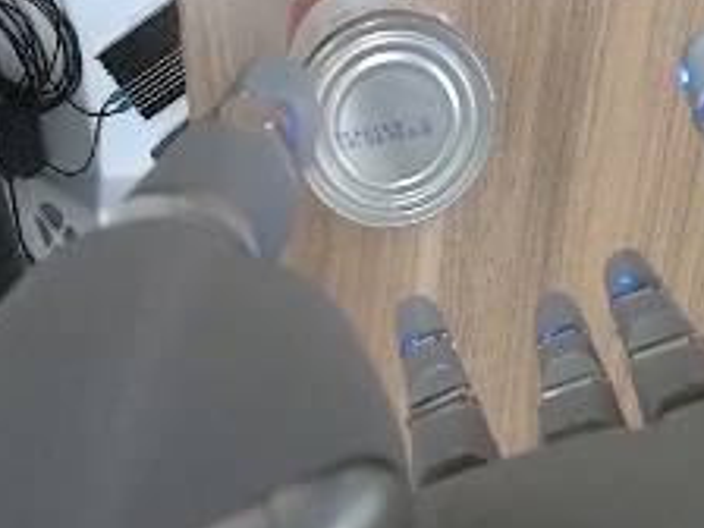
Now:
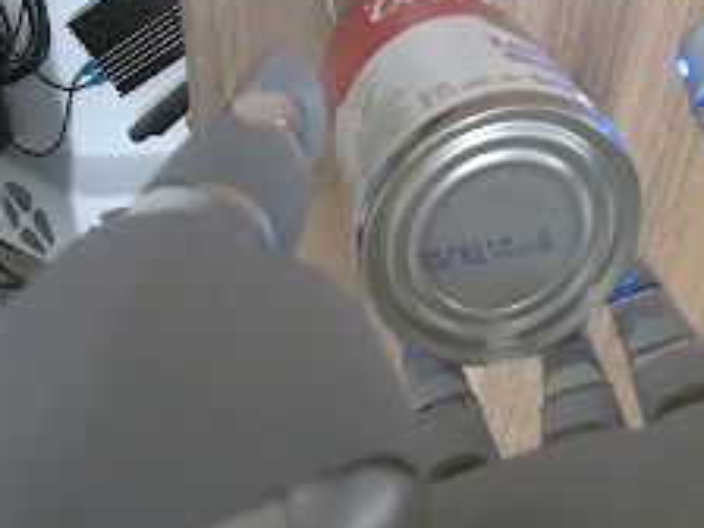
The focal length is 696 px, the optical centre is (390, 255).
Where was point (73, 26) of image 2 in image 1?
[102, 59]
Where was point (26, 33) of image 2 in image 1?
[61, 65]
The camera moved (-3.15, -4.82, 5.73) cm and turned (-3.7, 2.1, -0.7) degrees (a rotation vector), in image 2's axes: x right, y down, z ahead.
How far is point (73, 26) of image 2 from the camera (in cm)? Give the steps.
In image 1: (102, 59)
Lens distortion: small, but non-square pixels can throw off triangulation
Depth ≈ 73.8 cm
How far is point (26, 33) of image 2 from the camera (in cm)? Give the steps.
In image 1: (61, 65)
Lens distortion: small, but non-square pixels can throw off triangulation
Depth ≈ 74.4 cm
